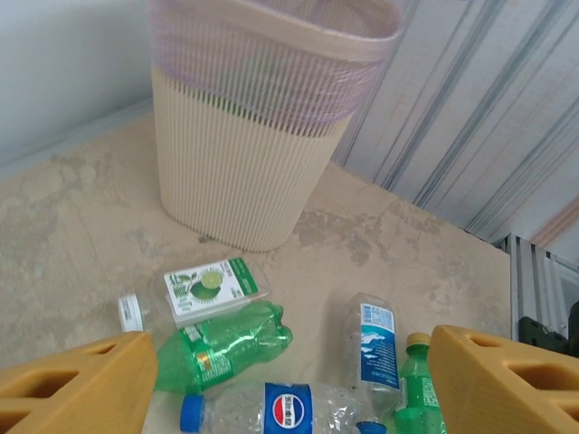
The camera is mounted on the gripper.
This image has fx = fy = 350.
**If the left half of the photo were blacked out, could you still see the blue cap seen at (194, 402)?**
no

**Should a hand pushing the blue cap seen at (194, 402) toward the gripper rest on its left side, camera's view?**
yes

